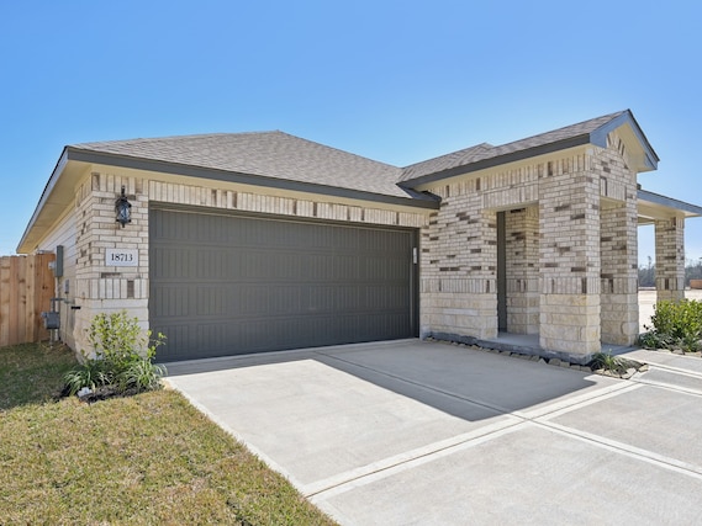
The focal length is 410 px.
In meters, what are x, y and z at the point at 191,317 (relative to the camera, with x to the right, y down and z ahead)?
(-2.57, 0.88, 6.59)

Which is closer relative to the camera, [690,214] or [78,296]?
[78,296]

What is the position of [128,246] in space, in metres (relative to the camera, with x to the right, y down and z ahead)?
(-3.16, -0.23, 5.80)

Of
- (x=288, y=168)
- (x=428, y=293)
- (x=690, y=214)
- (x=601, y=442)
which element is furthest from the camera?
(x=690, y=214)

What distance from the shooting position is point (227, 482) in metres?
2.71

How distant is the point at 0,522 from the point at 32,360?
5.66m

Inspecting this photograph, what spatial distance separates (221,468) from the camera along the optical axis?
2905 mm

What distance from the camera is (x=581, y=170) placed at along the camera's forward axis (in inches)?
258

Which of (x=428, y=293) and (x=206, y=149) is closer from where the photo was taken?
(x=206, y=149)

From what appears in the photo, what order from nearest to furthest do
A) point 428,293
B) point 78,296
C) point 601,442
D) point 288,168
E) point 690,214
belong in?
point 601,442
point 78,296
point 288,168
point 428,293
point 690,214

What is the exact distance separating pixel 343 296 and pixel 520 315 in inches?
164

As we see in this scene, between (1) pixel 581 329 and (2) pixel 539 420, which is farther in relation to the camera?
(1) pixel 581 329

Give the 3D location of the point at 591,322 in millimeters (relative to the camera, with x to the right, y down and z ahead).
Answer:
(3898, 956, 6525)

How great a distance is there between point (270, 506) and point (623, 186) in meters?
8.16

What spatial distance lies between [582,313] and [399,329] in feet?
12.3

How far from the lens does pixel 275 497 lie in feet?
8.35

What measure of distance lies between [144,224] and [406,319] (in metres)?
5.64

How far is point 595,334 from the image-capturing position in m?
6.59

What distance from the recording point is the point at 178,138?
7385 mm

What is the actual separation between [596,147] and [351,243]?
182 inches

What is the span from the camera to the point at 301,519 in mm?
2312

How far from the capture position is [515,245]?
9.47 metres

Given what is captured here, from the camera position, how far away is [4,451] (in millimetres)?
3190
